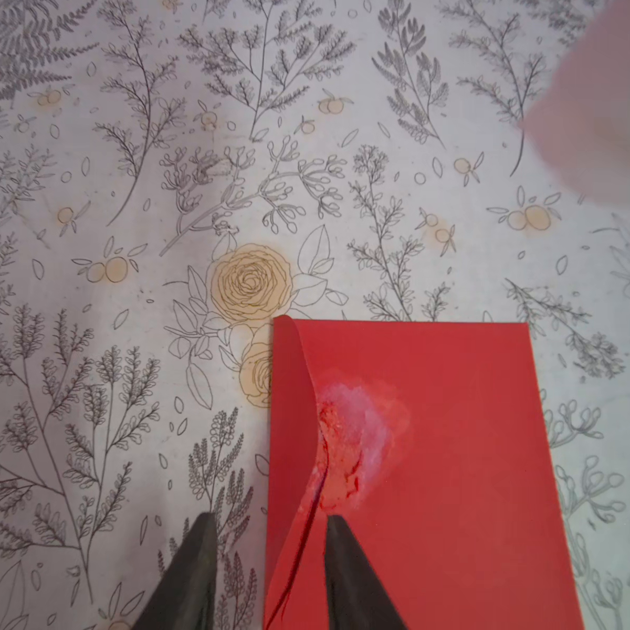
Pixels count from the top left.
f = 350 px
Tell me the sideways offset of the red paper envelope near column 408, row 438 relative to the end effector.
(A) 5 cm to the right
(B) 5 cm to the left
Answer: A
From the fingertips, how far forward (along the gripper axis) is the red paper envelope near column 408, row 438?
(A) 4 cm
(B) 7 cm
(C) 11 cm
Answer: A
